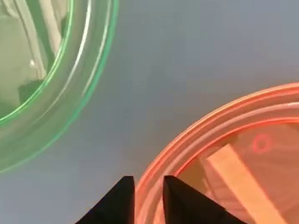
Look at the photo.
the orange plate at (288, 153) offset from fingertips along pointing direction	0.8 inches
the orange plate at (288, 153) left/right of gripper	right
